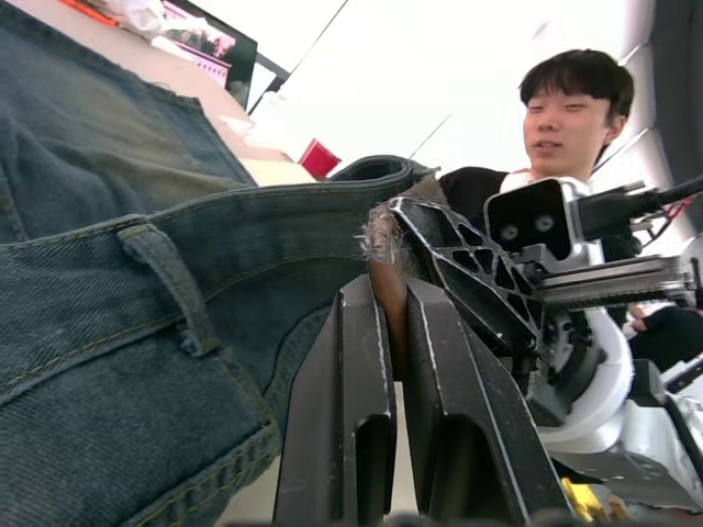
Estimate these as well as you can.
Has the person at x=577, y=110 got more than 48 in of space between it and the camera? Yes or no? no
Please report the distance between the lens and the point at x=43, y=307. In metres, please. around 0.132 m
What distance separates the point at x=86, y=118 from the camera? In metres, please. around 0.307 m
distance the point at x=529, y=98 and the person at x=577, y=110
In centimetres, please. around 9.3 cm
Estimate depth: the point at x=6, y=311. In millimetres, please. around 125 mm
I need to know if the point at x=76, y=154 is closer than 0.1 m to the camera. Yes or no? no
